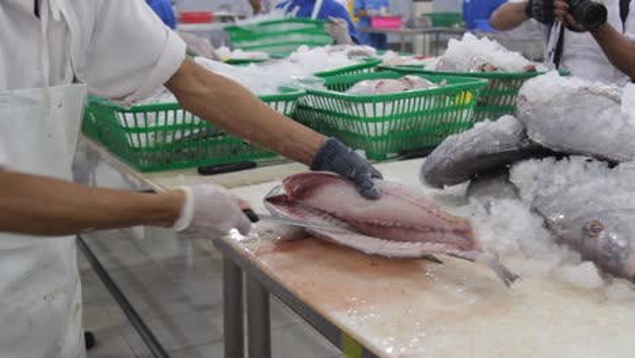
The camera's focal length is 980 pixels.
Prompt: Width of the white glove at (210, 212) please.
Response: 0.1 metres

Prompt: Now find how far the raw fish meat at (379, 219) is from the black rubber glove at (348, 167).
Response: 0.2 metres

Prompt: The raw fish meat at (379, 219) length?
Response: 0.6 metres

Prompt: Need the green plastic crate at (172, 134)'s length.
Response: 0.6 metres

